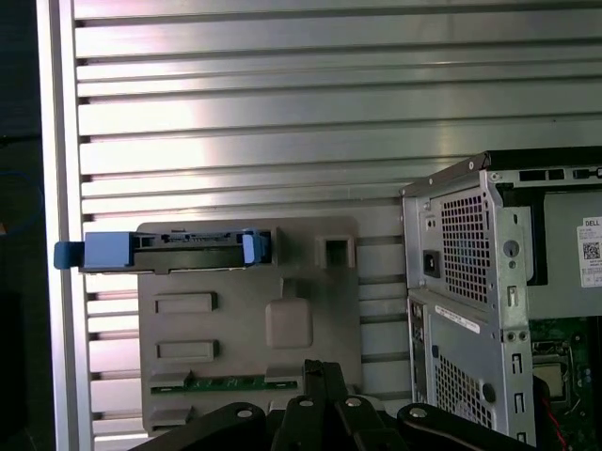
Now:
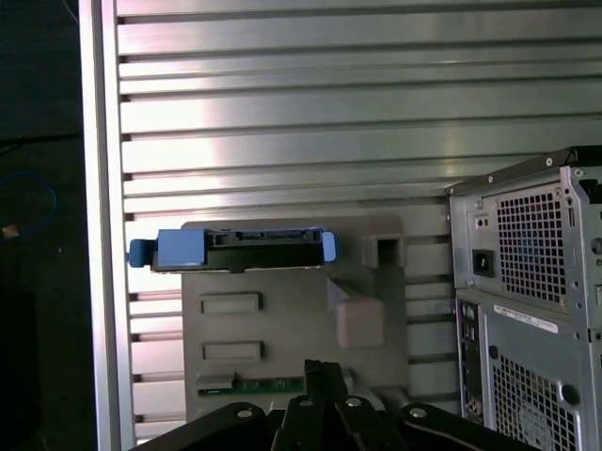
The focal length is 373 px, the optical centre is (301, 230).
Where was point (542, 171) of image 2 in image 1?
[469, 174]
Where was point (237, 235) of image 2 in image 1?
[163, 237]
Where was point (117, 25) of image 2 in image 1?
[74, 28]
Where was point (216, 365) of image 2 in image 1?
[171, 364]
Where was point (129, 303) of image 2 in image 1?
[87, 302]
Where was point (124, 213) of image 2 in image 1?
[82, 214]
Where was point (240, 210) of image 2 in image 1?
[196, 211]
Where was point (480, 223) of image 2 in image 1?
[429, 224]
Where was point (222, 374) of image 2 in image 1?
[176, 372]
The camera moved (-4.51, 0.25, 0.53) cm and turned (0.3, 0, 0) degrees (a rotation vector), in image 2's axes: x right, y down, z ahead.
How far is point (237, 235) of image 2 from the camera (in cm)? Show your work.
Match in image 1: (163, 237)
Lens distortion: small
Without the rotation = (163, 237) rotated by (-0.3, 0, 0) degrees = (163, 239)
Disparity in x = 163 − 237 = -74 px
Pixels from centre = 163 − 301 = -138 px
Depth = (focal length × move right − pixels from centre × move ahead) / disparity = (373 × (-4.51) − (-138) × 0.53) / (-74) = (-1682.23 − (-73.14)) / (-74) = -1609.09 / (-74) = 21.7 cm
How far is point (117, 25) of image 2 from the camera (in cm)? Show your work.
Match in image 1: (74, 28)
Lens distortion: small
Without the rotation = (74, 28) rotated by (-0.3, 0, 0) degrees = (75, 31)
Disparity in x = 75 − 117 = -42 px
Pixels from centre = 75 − 301 = -226 px
Depth = (focal length × move right − pixels from centre × move ahead) / disparity = (373 × (-4.51) − (-226) × 0.53) / (-42) = (-1682.23 − (-119.78)) / (-42) = -1562.45 / (-42) = 37.2 cm
